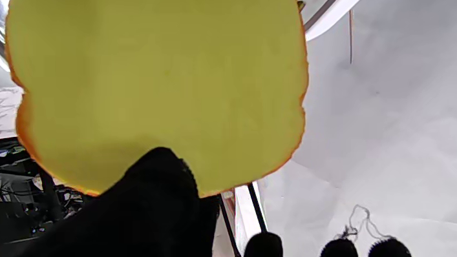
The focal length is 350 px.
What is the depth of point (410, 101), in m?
0.683
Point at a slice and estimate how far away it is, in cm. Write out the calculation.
Pixel: (158, 44)
Edges: (16, 81), (306, 67)
Apparent size = √((306 - 16)² + (81 - 67)²) = 290 px
Physical size ≈ 9.1 cm
Depth = focal length × physical size / apparent size = 350 × 9.1 / 290 = 11.0 cm
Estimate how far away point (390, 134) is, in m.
0.720
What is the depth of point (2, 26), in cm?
13.9
